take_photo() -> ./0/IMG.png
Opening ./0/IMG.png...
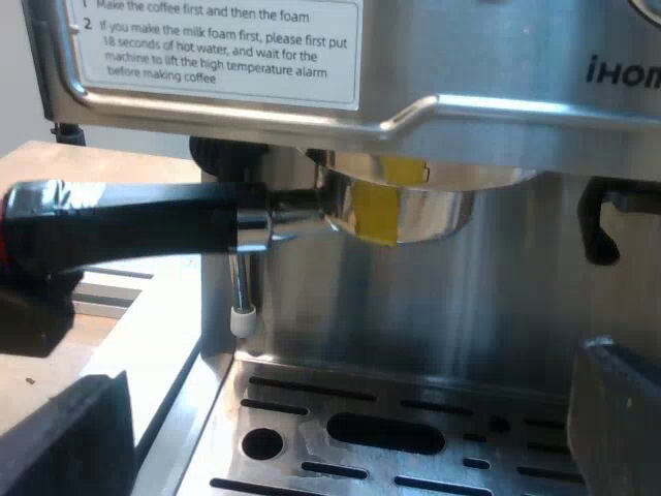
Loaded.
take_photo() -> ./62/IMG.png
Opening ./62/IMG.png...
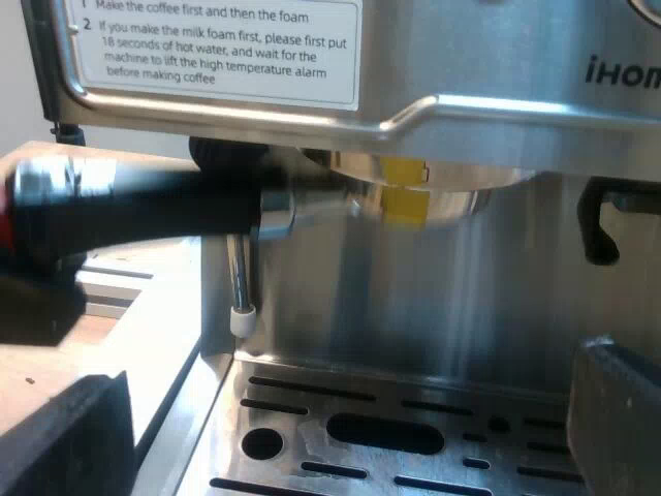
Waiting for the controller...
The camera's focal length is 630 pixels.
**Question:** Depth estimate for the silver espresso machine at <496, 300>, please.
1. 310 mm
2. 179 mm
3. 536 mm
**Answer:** 1.

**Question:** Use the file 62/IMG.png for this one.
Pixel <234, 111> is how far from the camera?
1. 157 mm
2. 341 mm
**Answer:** 1.

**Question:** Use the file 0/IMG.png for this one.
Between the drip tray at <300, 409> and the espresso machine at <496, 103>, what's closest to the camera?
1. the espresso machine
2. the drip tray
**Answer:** 1.

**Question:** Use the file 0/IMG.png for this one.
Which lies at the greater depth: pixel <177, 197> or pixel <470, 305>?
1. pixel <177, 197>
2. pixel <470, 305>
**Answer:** 2.

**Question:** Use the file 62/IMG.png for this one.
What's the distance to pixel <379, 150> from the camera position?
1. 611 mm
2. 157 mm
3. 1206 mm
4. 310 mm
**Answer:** 2.

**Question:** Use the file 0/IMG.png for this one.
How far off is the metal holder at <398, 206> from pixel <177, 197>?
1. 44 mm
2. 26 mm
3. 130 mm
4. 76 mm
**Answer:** 4.

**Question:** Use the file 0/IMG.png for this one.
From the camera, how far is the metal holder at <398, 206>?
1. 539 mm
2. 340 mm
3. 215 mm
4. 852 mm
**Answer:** 3.

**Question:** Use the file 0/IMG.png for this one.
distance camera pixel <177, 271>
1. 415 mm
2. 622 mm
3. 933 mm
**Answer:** 1.

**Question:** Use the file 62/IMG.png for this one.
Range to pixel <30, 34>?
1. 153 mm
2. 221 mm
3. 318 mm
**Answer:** 1.

